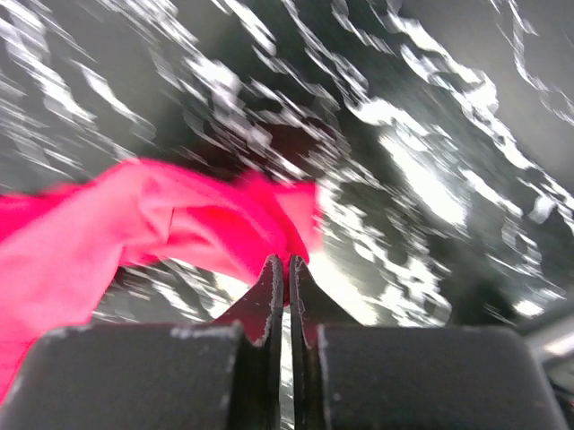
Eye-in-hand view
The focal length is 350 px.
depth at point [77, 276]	34 cm.
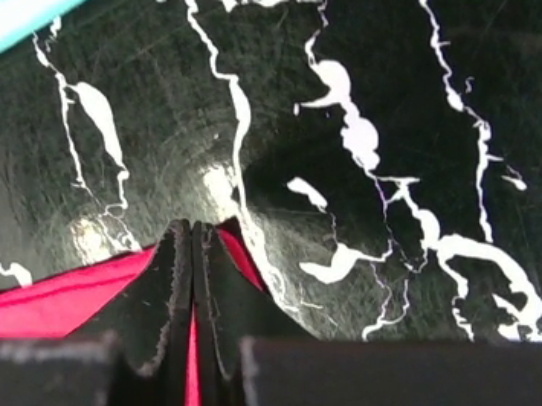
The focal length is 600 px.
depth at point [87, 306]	19 cm.
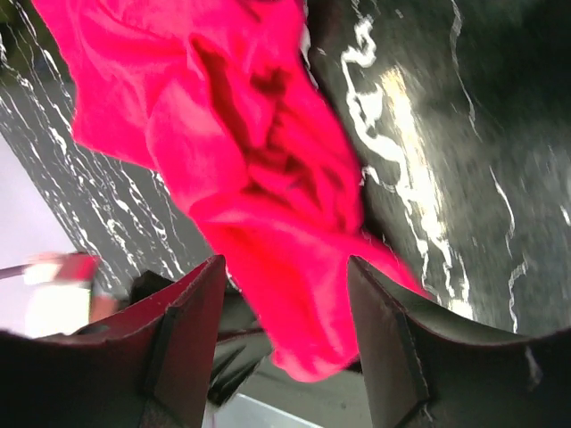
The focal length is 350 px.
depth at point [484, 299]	22 cm.
